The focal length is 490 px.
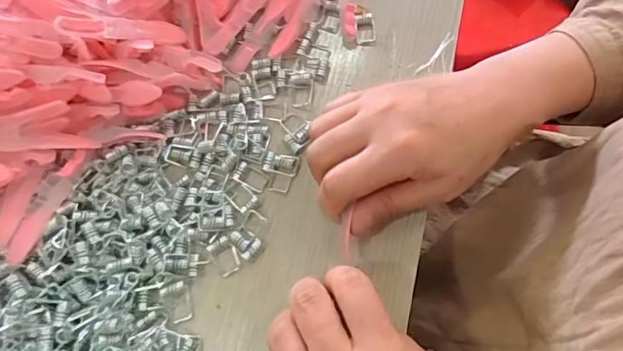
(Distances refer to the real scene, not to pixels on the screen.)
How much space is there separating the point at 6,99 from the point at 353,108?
0.207m

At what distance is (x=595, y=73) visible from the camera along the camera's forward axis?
0.945 ft

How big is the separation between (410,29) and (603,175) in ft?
0.539

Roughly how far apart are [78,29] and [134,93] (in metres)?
0.048

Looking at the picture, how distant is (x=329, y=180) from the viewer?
0.263 metres

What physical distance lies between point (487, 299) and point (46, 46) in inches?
12.66

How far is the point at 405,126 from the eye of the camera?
0.253 meters

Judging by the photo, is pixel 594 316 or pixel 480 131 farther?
pixel 480 131

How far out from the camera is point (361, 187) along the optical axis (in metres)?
0.261

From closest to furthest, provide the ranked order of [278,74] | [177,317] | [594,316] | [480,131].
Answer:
1. [594,316]
2. [480,131]
3. [177,317]
4. [278,74]

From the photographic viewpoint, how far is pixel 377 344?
0.223 meters

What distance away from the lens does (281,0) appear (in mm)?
341

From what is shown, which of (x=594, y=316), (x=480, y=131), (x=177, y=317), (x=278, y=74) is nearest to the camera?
(x=594, y=316)

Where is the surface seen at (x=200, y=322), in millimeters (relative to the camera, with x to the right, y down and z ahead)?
(-63, 84, 303)

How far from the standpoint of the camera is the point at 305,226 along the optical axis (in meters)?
0.311

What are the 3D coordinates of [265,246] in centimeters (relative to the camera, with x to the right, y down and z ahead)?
(-2.7, 4.3, 30.9)

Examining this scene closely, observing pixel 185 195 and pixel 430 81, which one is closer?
pixel 430 81

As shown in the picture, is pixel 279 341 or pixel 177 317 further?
pixel 177 317

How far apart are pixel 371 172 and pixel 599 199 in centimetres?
11.8

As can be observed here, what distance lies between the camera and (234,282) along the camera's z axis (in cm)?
30.7

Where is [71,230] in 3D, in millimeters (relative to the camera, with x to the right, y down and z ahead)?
(-141, 31, 310)

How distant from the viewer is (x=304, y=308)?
0.775 ft

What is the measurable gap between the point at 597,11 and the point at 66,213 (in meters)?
0.369
